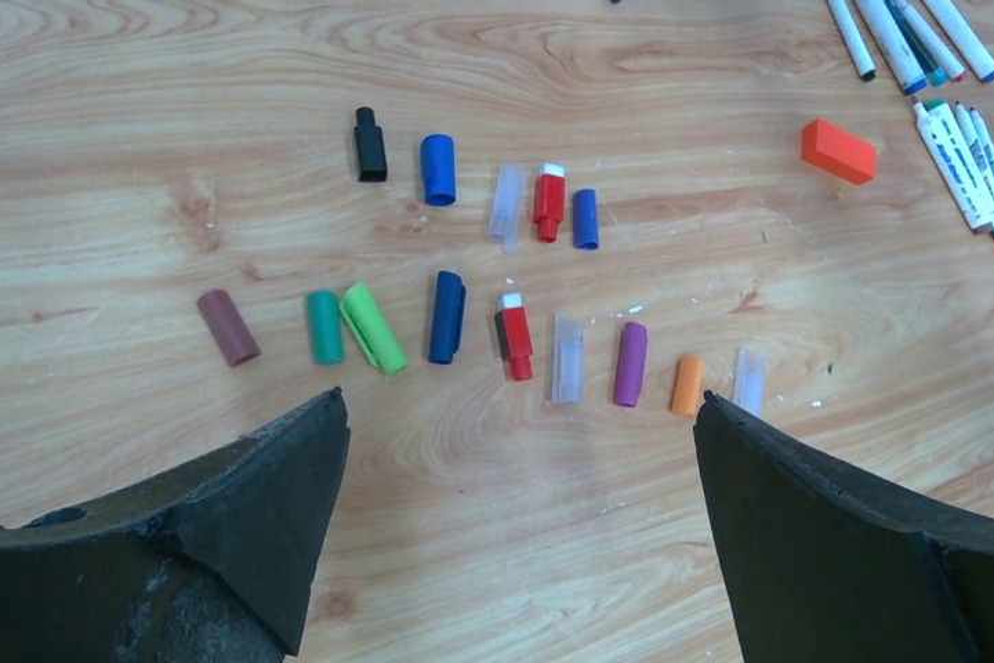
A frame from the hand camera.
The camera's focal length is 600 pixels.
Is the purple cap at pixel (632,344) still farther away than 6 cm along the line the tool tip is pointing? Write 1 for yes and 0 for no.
1
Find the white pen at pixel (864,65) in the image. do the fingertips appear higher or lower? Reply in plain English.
The fingertips are lower in the image.
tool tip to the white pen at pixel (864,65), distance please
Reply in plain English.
Distance from the fingertips to the white pen at pixel (864,65): 41.6 cm.
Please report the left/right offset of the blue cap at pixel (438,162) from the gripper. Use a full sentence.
The left/right gap between the gripper fingers and the blue cap at pixel (438,162) measures 4.2 cm to the left.
